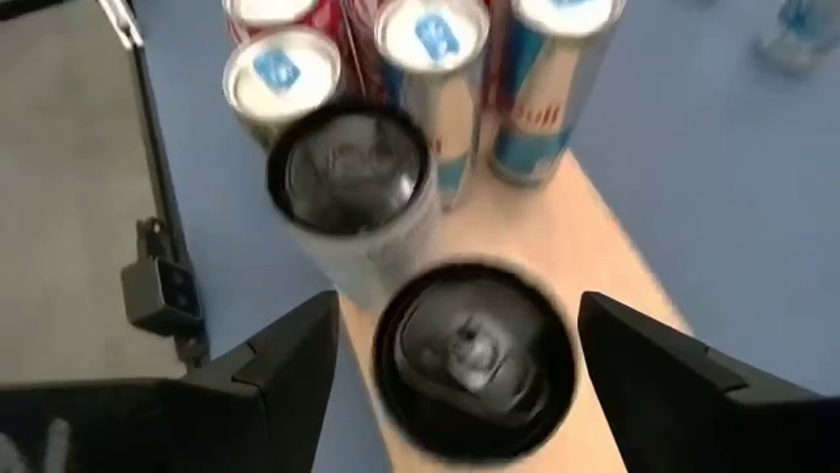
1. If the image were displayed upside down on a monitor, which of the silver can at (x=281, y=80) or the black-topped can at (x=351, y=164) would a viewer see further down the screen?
the silver can
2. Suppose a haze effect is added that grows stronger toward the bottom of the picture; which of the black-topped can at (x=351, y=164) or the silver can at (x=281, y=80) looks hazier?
the black-topped can
